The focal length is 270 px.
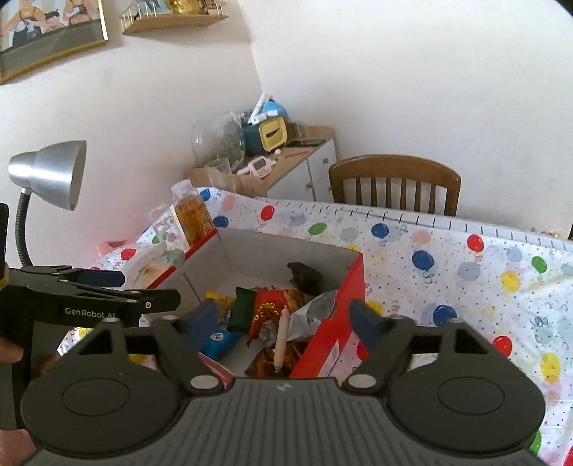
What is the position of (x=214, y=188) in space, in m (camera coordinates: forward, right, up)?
(0.752, -0.202, 0.147)

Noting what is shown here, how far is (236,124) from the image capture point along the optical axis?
963 mm

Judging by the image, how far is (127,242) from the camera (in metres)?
0.754

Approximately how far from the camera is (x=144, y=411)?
0.042 metres

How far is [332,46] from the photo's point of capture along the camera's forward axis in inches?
36.45

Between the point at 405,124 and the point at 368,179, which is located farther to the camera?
the point at 405,124

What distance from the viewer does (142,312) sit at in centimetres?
16.8

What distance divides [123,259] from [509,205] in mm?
1479

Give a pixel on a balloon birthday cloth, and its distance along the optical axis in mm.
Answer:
(447, 258), 429 mm

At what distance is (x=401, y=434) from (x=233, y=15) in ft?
4.777

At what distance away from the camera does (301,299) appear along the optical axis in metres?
0.392

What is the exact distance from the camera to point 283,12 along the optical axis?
2.966 feet

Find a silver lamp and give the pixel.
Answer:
[49,174]

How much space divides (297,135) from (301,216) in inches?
28.49

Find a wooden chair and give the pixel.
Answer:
[395, 166]

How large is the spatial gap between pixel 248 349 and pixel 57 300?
30.1 cm

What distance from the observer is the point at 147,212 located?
2.710ft

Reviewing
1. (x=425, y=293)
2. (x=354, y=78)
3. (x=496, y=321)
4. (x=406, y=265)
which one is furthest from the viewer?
(x=354, y=78)

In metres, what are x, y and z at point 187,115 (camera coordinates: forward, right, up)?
(0.890, -0.364, 0.466)

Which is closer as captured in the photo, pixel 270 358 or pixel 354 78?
pixel 270 358
